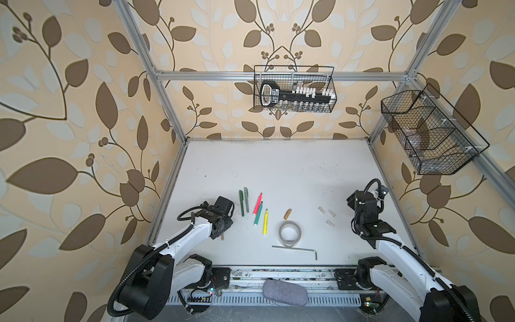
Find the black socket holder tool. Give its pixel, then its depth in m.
(271, 95), 0.852 m
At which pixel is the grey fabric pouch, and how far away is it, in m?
(282, 292), 0.694 m
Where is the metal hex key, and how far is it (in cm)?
(296, 248), 82.5 cm
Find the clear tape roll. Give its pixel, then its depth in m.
(290, 233), 0.863 m
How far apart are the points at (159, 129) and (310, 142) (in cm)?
85.2
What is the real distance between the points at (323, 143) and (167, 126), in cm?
92.2
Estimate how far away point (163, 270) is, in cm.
41.4
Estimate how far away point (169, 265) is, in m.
0.419
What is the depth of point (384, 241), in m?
0.559
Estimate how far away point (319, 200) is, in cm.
94.5
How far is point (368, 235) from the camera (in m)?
0.607
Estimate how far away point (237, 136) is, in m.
1.244
